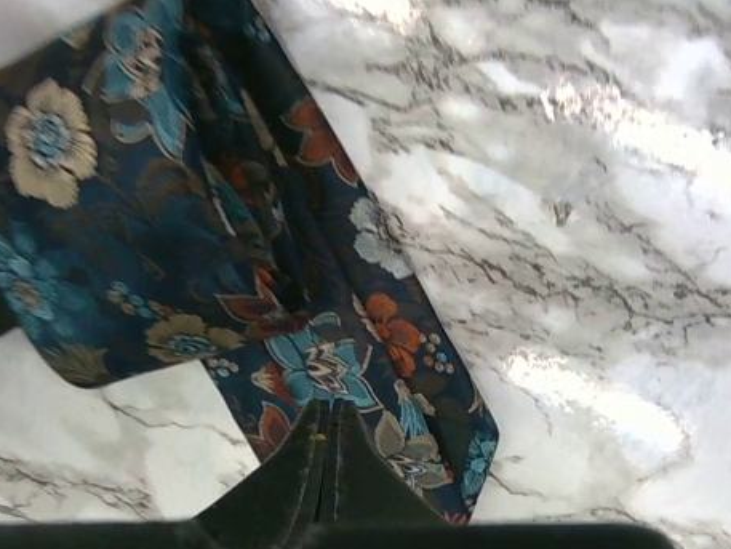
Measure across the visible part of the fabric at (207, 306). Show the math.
Real size ≈ 9.6 cm
Opposite edges: (69, 380), (382, 213)
Apparent size = √((382 − 69)² + (380 − 213)²) = 355 px
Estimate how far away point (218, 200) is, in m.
0.13
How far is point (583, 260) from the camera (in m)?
0.18
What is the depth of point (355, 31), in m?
0.17
